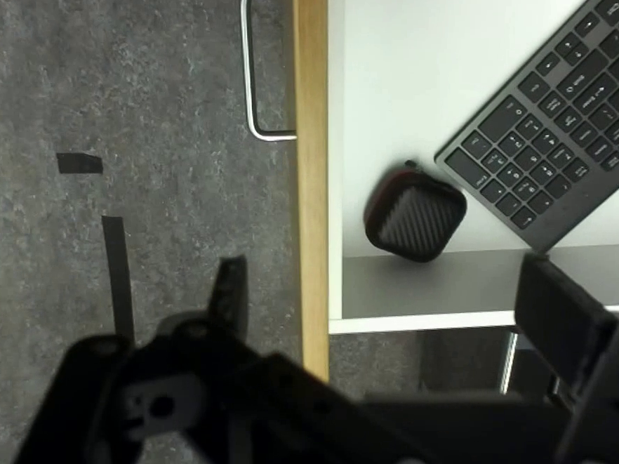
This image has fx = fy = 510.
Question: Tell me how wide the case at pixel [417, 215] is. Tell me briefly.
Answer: About 7.4cm, judging by the image.

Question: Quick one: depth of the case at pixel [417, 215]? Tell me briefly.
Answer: Maybe 41.3cm.

